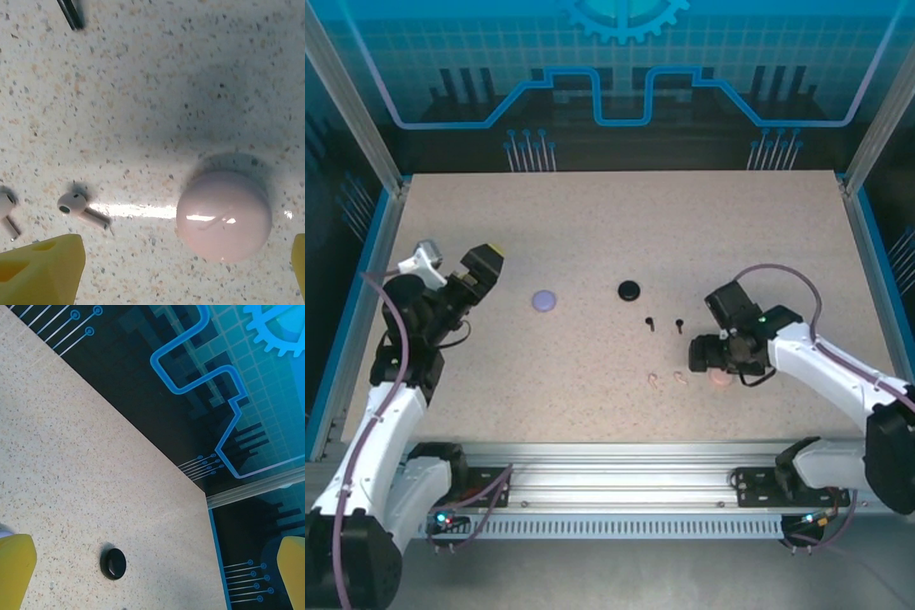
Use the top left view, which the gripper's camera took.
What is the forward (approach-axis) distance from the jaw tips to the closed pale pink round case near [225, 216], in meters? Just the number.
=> 0.032
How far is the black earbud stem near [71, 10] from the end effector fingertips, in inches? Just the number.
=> 4.8
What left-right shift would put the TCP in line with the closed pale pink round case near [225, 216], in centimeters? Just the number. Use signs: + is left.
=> -1.9
